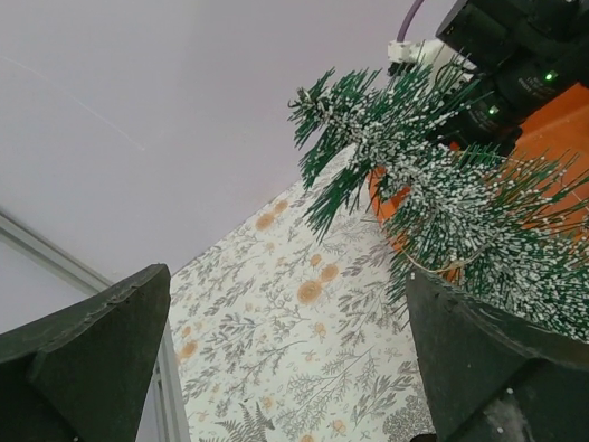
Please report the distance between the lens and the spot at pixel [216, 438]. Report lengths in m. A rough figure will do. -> Roughly 0.57 m.
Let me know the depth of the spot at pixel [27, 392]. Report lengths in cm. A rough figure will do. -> Roughly 7 cm.
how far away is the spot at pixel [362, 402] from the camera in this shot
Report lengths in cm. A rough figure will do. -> Roughly 50 cm.
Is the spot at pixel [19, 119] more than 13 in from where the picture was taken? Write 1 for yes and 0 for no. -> 1
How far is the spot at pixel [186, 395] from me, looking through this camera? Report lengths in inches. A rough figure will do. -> Roughly 25 in.
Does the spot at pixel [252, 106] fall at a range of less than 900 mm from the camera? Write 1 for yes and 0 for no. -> 1
